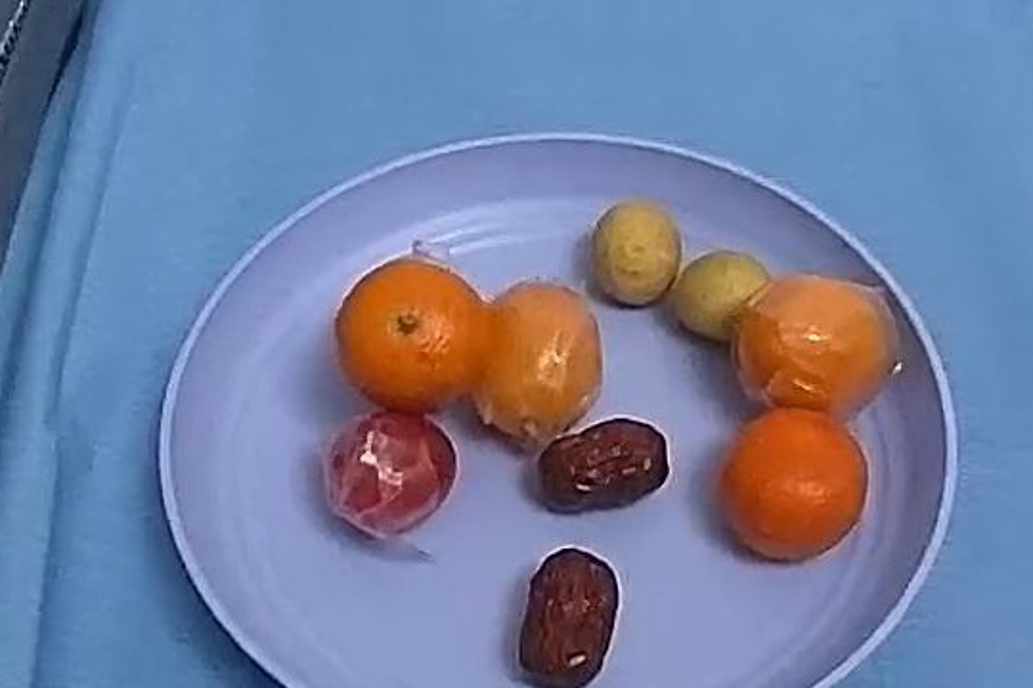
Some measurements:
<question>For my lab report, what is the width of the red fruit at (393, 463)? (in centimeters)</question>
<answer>About 3.4 cm.</answer>
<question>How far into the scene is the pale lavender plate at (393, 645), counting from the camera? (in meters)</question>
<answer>About 0.342 m.</answer>
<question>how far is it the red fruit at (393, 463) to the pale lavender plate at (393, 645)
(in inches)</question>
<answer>About 1.8 in.</answer>
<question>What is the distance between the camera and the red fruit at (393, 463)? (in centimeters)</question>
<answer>About 34.9 cm.</answer>
